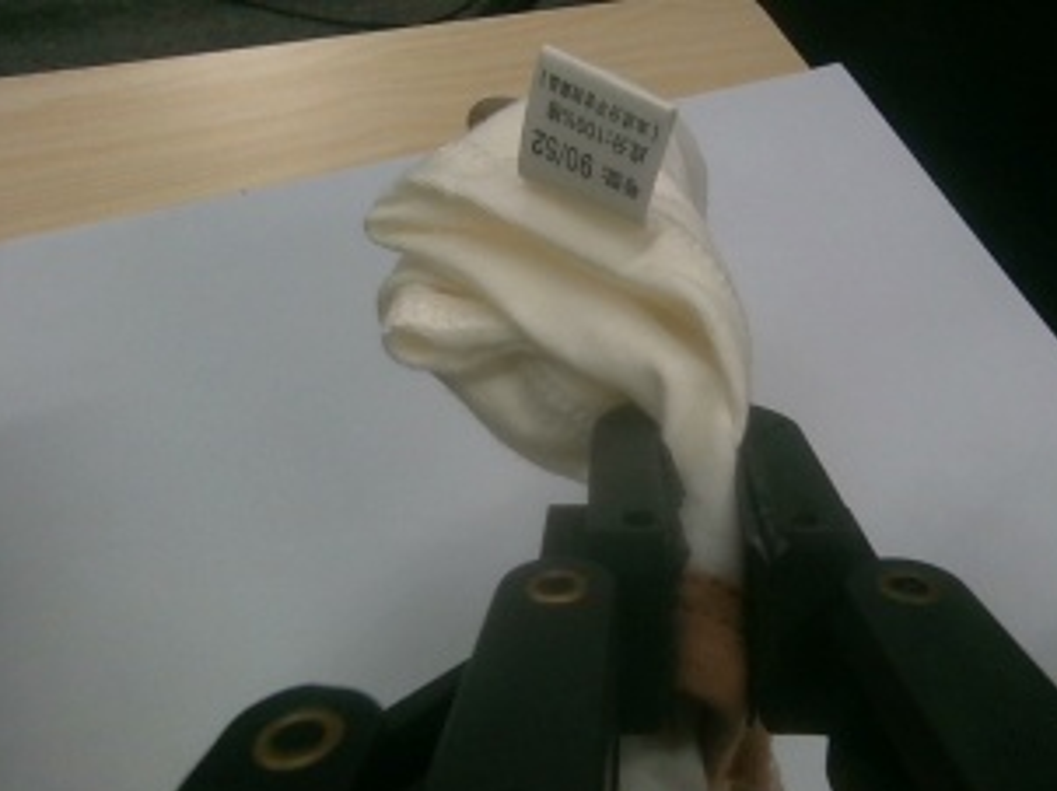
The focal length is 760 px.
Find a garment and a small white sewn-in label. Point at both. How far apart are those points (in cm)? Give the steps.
Garment: pixel (561, 306), depth ≈ 9.4 cm
Small white sewn-in label: pixel (596, 124), depth ≈ 9.5 cm
Gap in the image plane ≈ 2.3 cm
Depth gap = 9.5 - 9.4 = 0.1 cm
Total distance = sqrt(gap in the image plane^2 + depth gap^2) = sqrt(2.3^2 + 0.1^2) = 2.3 cm
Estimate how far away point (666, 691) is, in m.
0.073
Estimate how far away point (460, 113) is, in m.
0.418
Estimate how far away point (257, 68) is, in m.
0.386
